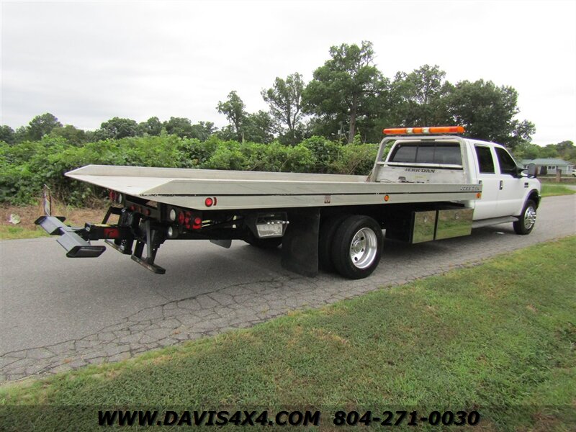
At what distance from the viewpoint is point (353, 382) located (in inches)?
107

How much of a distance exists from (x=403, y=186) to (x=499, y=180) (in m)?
3.56

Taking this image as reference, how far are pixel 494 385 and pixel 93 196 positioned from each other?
8.73 metres

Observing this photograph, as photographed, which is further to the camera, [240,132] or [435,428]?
[240,132]

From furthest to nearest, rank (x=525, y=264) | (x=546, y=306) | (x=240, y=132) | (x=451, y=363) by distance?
(x=240, y=132) > (x=525, y=264) > (x=546, y=306) > (x=451, y=363)

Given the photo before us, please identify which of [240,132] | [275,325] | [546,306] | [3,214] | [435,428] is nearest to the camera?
[435,428]

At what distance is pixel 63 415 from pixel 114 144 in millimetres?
8319

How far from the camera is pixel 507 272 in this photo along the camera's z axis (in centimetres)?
551

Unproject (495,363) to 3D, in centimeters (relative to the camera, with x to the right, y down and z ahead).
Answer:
(171, 122, 306)

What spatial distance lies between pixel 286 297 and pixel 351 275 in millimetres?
1092

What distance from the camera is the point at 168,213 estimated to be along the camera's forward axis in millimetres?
3951

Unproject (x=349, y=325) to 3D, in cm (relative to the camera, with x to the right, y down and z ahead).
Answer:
(60, 106, 360)

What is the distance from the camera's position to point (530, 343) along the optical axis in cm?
342

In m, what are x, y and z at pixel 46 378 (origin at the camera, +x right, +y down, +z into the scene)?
(-1.76, 1.18, 2.70)

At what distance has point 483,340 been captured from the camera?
11.2ft

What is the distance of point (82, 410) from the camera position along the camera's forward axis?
235 cm

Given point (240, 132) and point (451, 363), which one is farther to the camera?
point (240, 132)

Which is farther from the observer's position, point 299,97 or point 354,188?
point 299,97

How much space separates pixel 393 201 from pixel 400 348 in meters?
2.51

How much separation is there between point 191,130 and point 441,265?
69.2m

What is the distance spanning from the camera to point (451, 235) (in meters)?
6.55

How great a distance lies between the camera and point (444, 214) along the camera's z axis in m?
6.36

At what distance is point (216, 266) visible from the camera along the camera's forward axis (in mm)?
5559
